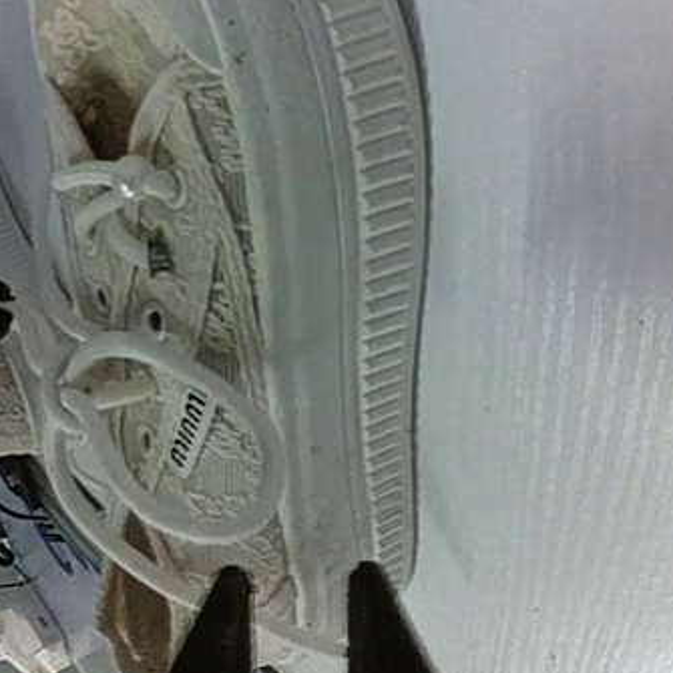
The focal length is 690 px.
(1) For the tool to point directly at the shoe near <234, 221>, does it move up or down in the camera picture?
Solution: Up
(2) lateral delta fingertips to the shoe near <234, 221>
Solution: 1.5 cm left
(3) How far in front of the end effector tip, along its axis, is the shoe near <234, 221>?
Solution: 5.9 cm
